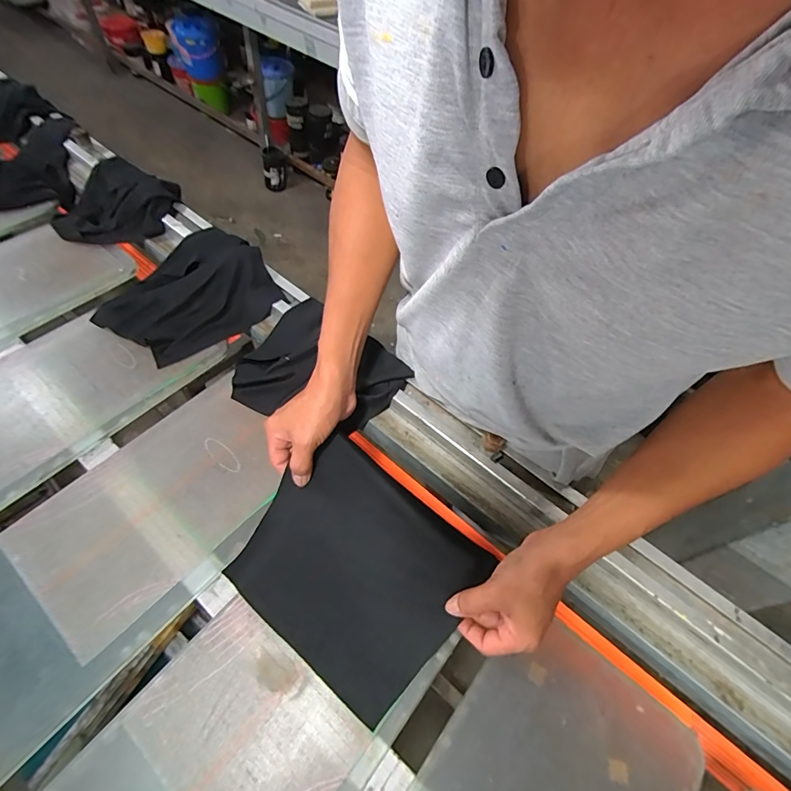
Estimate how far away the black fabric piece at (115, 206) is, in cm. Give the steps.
Edge pixels: (51, 224), (181, 190)
Real size ≈ 22.4 cm
Apparent size = sqrt((181 - 51)^2 + (224 - 190)^2) = 134 px
Focal length ≈ 430 px
Distance = focal length * real size / apparent size = 430 * 22.4 / 134 = 71.9 cm
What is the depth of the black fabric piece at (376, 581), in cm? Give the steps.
Edge pixels: (272, 500), (444, 642)
Real size ≈ 22.6 cm
Apparent size = sqrt((444 - 272)^2 + (642 - 500)^2) = 223 px
Distance = focal length * real size / apparent size = 430 * 22.6 / 223 = 43.6 cm
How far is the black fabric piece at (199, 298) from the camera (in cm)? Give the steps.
Edge pixels: (137, 344), (258, 247)
Real size ≈ 22.5 cm
Apparent size = sqrt((258 - 137)^2 + (344 - 247)^2) = 155 px
Distance = focal length * real size / apparent size = 430 * 22.5 / 155 = 62.4 cm
